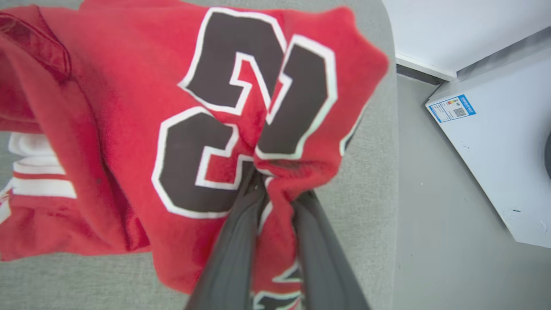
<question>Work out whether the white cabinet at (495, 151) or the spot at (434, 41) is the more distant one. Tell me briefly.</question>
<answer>The white cabinet at (495, 151), by depth.</answer>
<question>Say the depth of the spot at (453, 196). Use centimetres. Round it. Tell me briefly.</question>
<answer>It's about 68 centimeters away.</answer>
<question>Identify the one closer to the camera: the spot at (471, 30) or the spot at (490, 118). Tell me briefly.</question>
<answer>That would be the spot at (471, 30).</answer>
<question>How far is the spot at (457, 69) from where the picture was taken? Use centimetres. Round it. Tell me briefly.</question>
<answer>Its depth is about 65 centimeters.</answer>
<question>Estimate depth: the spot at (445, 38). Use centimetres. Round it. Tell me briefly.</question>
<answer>About 53 centimeters from the camera.</answer>
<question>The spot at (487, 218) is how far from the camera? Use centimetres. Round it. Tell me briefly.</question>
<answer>70 centimeters or so.</answer>
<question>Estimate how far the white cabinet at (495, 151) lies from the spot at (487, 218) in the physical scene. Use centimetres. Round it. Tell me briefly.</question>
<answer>25 centimeters or so.</answer>
